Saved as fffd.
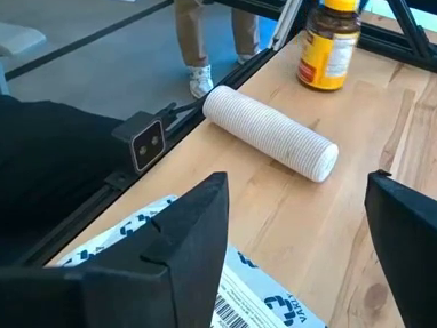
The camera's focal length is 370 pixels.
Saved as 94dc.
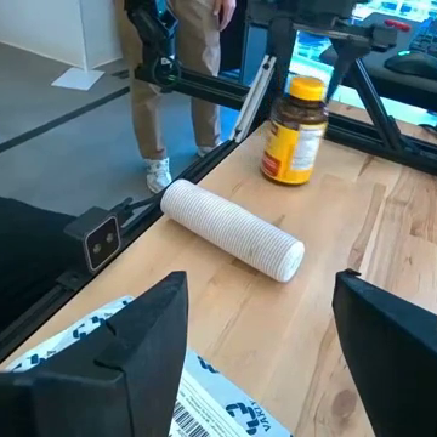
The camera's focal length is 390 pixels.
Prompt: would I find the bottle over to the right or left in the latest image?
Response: right

